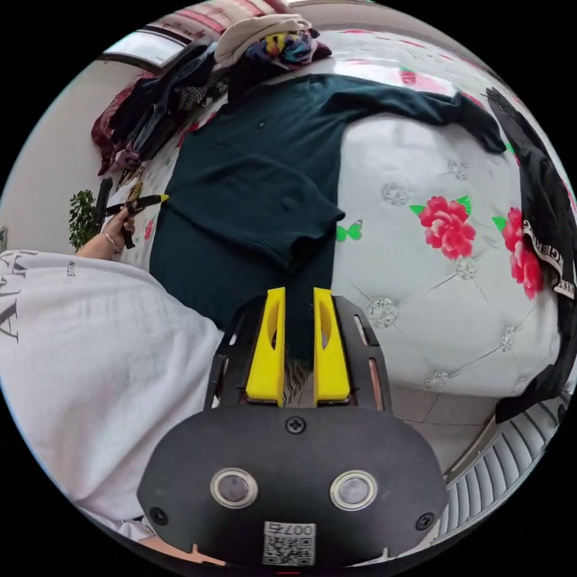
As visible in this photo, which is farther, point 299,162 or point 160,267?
point 160,267

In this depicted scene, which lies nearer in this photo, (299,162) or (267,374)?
(267,374)

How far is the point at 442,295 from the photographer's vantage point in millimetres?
140

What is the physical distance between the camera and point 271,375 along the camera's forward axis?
66 millimetres

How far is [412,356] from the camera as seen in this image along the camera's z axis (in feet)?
0.503

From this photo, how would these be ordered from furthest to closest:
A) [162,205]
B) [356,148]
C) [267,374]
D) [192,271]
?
[162,205]
[192,271]
[356,148]
[267,374]

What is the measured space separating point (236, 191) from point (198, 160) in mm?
232

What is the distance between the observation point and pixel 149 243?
43.1 centimetres

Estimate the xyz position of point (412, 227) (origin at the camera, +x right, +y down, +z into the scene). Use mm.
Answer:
(142, -77, 156)

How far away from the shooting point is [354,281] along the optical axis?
181 millimetres

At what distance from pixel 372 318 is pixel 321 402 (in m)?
0.140

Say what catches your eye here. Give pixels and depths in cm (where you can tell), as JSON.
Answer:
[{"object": "black garment", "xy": [547, 228]}, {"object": "dark green long sleeve", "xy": [252, 180], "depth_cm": 23.4}, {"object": "mattress", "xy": [433, 288], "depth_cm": 14.5}]

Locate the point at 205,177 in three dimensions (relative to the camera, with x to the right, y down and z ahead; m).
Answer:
(-0.184, -0.255, 0.288)

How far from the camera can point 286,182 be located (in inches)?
8.20

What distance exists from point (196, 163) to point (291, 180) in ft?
1.019

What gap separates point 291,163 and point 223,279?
0.207 metres

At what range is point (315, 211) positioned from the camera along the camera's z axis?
19.2 centimetres

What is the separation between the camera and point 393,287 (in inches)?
6.44
